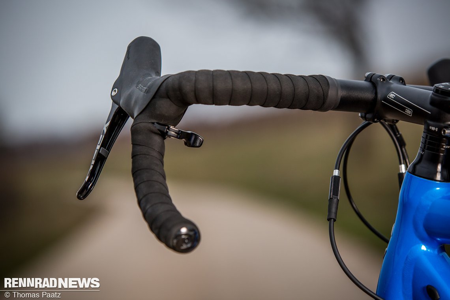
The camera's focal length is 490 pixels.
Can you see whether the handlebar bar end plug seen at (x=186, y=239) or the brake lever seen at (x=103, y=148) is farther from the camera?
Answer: The brake lever.
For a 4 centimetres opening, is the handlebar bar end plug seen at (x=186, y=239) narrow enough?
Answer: Yes.
